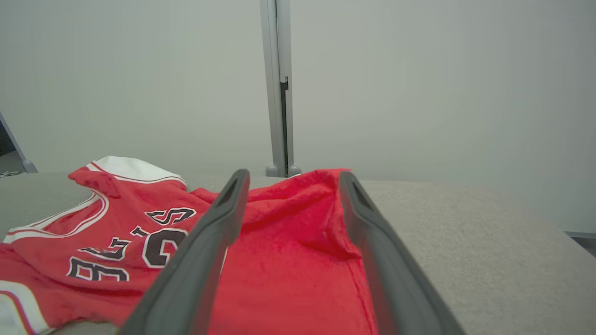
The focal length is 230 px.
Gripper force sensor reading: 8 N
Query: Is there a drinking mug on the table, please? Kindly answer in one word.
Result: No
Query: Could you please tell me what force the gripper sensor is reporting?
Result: 8 N
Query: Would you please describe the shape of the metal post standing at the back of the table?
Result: It is a tall, straight, narrow upright bar.
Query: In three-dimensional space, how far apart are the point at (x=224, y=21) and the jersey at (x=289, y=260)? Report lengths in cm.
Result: 56.5 centimeters
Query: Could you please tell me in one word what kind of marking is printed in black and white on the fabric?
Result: Letters
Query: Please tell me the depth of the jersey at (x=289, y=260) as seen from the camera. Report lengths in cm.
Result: 22.7 centimeters
